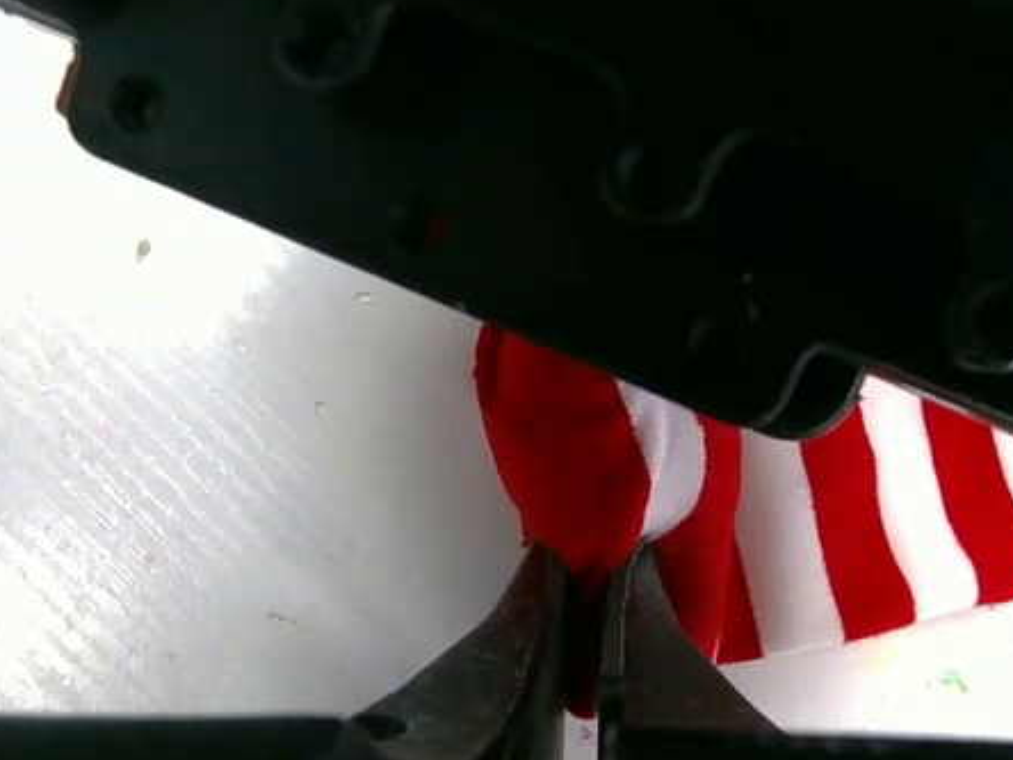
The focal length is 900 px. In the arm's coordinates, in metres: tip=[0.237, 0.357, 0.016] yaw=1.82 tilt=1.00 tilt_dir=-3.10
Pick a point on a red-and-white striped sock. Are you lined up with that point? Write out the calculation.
Red-and-white striped sock: pixel (913, 514)
Going straight down, the gripper lands at: (579, 561)
Gap right in the image ≈ 0.063 m
Gap up in the image ≈ 0.009 m
Image right, in the arm's axes = (cos(yaw), sin(yaw)) = (cos(1.82), sin(1.82)) = (-0.247, 0.969)
Image up, in the arm's axes = (-sin(yaw), cos(yaw)) = (-0.969, -0.247)
Move = gap right × image right + gap up × image up = 0.063 × (-0.247, 0.969) + 0.009 × (-0.969, -0.247) = (-0.024, 0.059) m
Target = tip + move = (0.237, 0.357) + (-0.024, 0.059) = (0.213, 0.416) m
Length of the move = √((-0.024)² + 0.059²) = 0.064 m
Lined up (within 0.02 m)? 0.064 ≥ 0.02, so no
